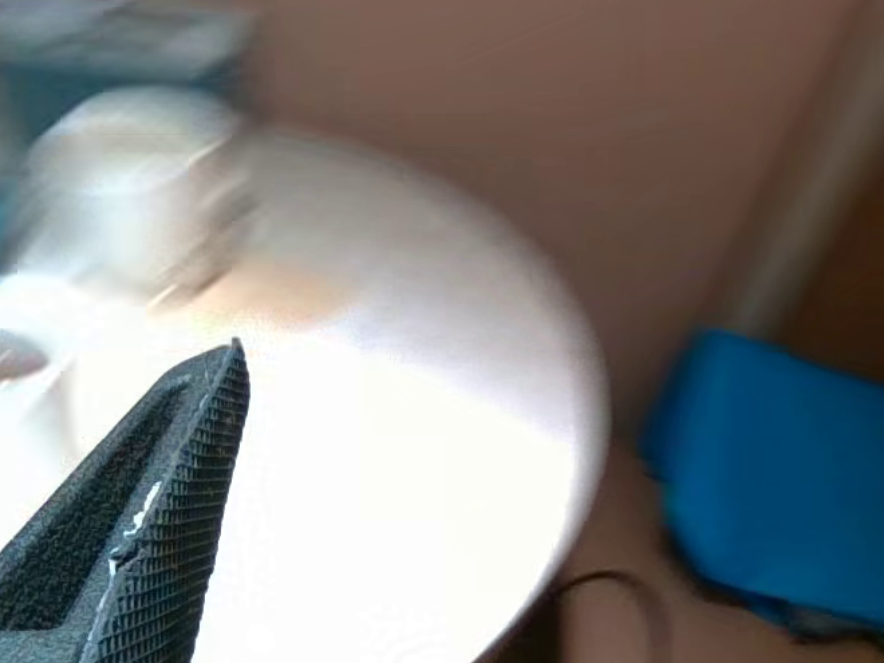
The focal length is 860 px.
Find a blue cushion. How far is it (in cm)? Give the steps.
Position in the image: (801, 485)
Edges: (763, 613), (850, 373)
Span in pixels = √((850 − 763)² + (613 − 373)²) = 255 px
Real span ≈ 25.3 cm
Depth = focal length × real span ÷ span in pixels = 860 × 25.3 ÷ 255 = 85.3 cm
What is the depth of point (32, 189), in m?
0.598
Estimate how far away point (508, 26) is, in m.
0.694
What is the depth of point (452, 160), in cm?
78.1
